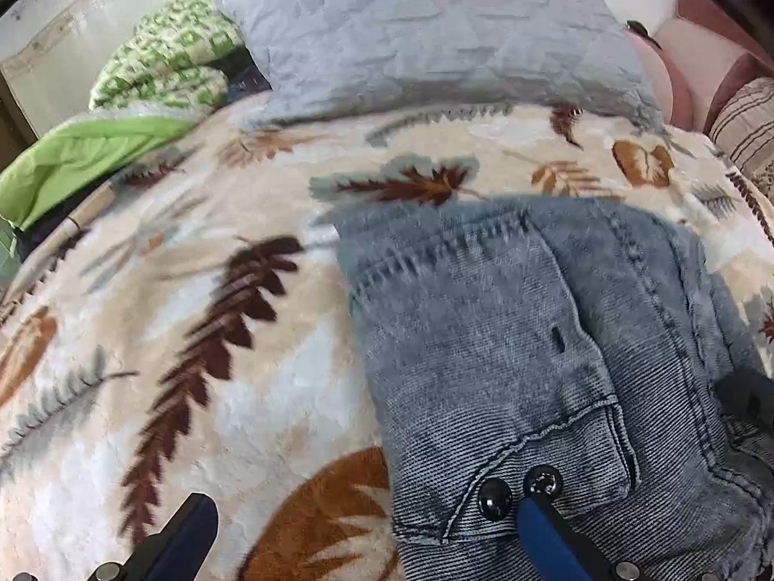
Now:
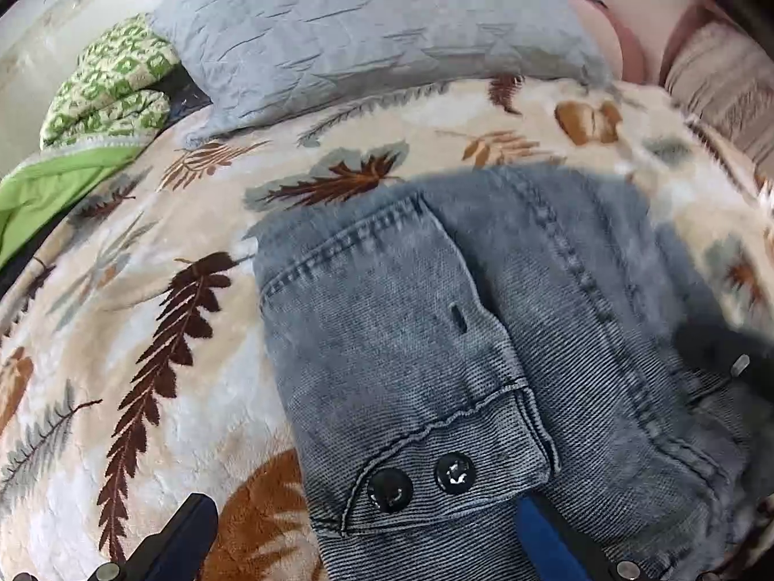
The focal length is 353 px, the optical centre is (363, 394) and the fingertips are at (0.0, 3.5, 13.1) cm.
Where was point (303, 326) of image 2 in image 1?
[407, 322]
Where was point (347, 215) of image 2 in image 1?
[452, 217]
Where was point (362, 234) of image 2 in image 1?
[469, 240]
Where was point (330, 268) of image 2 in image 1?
[435, 268]
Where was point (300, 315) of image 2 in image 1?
[404, 310]
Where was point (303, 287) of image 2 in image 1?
[406, 282]
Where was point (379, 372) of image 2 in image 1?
[482, 380]
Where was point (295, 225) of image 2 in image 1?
[388, 218]
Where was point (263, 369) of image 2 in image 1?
[334, 363]
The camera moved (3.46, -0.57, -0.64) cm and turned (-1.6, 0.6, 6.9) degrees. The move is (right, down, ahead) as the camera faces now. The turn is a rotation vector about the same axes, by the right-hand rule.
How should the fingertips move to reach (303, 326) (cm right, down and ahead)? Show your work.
Match in image 1: (407, 322)
Lens distortion: small
Corrected for the turn = (407, 322) rotated by (1.6, -0.6, -6.9) degrees = (394, 307)
Shift in x = 394 - 303 = 91 px
Pixels from centre = 394 - 363 = 31 px
Depth = (focal length * move right - pixels from centre * move ahead) / shift = (353 * 3.46 - 31 * (-0.64)) / 91 = (1221.38 - (-19.84)) / 91 = 1241.22 / 91 = 13.6 cm
Right of the camera = (x - centre x) * depth / focal length = (303 - 363) * 13.6 / 353 = -2.3 cm
Down from the camera = (y - centre y) * depth / focal length = (326 - 394) * 13.6 / 353 = -2.6 cm
Offset = (right, down, depth) - fingertips = (-2.3, -2.6, 13.6) - (0.0, 3.5, 13.1) = (-2.3, -6.1, 0.5) cm
Between the fingers? no
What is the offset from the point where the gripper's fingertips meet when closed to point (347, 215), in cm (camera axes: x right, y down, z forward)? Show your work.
Match in image 1: (452, 217)
Lens distortion: too large to triangulate
Depth ≈ 14.2 cm
Right of the camera ≈ -0.7 cm
Down from the camera ≈ -7.9 cm
Offset = (right, down, depth) - fingertips = (-0.7, -7.9, 14.2) - (0.0, 3.5, 13.1) = (-0.7, -11.4, 1.1) cm
Between the fingers? no
